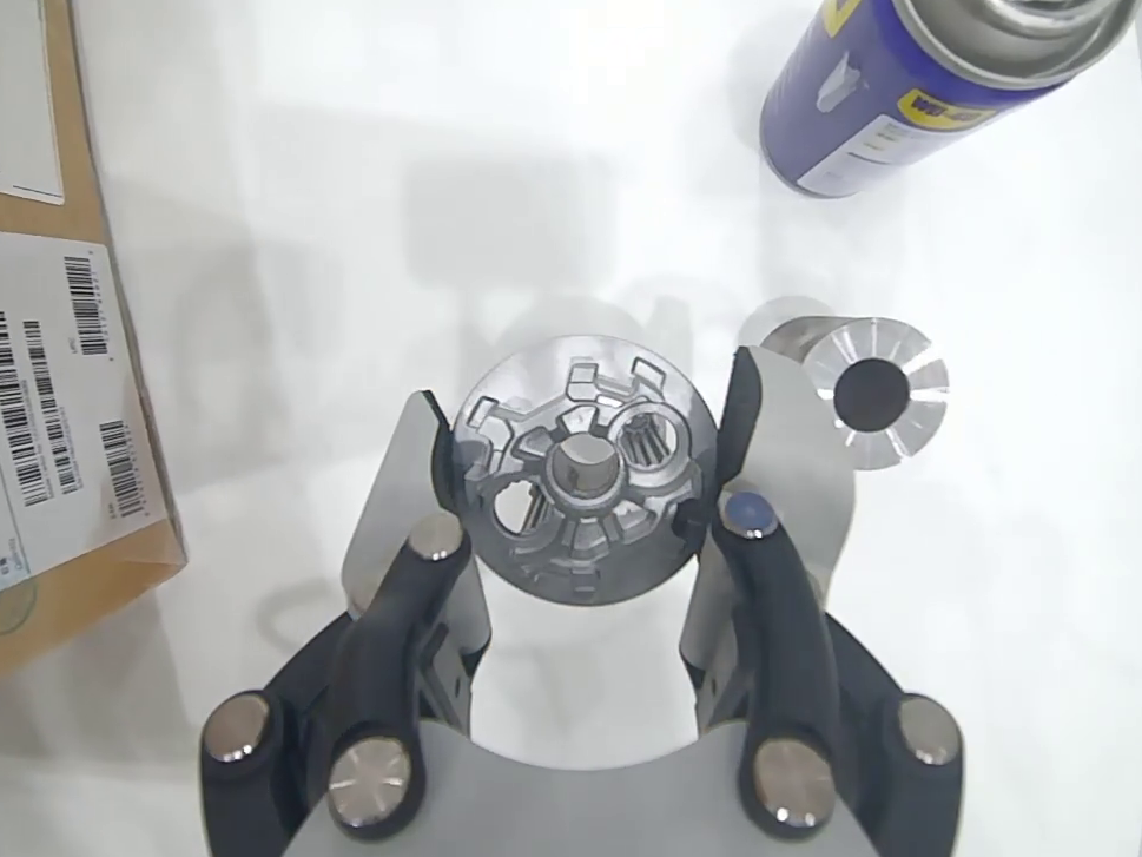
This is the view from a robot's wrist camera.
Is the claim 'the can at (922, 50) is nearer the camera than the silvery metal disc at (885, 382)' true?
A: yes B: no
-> A
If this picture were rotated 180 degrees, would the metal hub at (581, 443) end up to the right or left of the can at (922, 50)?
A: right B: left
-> A
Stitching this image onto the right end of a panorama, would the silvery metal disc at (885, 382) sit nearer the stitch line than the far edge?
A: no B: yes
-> A
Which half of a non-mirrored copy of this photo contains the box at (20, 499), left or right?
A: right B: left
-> B
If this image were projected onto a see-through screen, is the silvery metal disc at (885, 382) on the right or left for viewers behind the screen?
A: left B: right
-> A
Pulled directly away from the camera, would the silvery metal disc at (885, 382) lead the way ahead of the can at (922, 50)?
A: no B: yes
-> B
